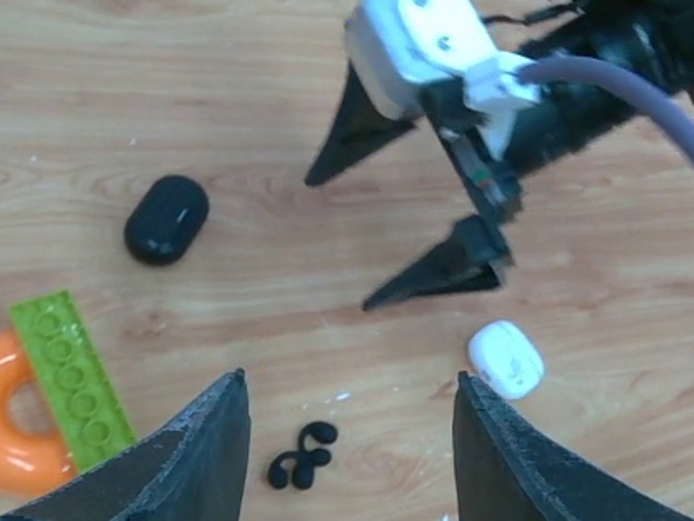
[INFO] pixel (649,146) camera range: 71.2 cm
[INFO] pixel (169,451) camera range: 9.9 cm
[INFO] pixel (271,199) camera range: 50.7 cm
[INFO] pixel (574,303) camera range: 56.9 cm
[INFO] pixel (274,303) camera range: 46.8 cm
